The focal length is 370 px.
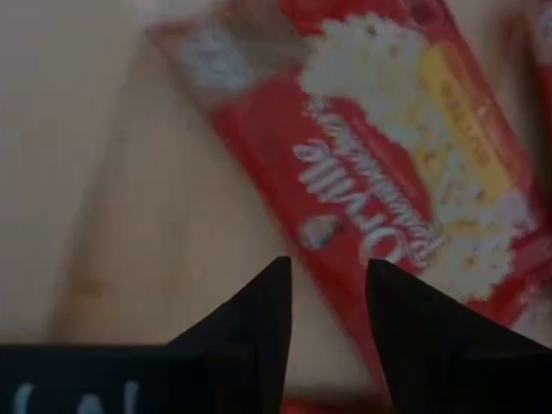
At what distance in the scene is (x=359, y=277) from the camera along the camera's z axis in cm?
12.8

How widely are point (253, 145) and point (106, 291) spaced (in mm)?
70

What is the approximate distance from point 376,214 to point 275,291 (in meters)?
0.063

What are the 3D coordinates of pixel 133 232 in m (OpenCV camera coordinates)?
(-0.048, 0.009, 0.130)

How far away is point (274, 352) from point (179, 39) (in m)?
0.102

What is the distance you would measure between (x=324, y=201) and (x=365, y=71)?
0.049 metres

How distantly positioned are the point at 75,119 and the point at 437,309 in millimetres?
123

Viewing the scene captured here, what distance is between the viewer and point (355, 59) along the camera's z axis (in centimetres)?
13.1

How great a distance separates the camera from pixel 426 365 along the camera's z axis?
66mm

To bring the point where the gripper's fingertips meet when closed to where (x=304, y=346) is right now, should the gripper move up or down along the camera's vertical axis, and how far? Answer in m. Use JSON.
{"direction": "down", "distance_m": 0.034}

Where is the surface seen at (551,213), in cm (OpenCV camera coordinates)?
(12.1, 0.3, 15.5)

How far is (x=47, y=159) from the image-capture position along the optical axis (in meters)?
0.125

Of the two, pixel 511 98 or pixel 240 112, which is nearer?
pixel 240 112

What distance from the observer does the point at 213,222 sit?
0.136 meters

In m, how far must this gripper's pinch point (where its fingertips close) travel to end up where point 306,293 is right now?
0.037

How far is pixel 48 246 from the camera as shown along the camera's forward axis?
0.125m

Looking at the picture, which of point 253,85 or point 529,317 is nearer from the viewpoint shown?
point 253,85

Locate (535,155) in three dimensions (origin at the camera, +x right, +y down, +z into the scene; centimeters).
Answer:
(11.9, -2.4, 16.2)

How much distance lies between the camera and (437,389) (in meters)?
0.062

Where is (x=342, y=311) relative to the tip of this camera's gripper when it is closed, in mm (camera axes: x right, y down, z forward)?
(6, 17, 22)

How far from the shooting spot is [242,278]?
138 mm

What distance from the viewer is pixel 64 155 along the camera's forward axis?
0.414 ft

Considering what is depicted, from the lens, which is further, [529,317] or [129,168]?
[529,317]

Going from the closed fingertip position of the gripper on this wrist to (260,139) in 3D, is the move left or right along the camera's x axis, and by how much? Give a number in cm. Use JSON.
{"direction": "left", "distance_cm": 2.2}
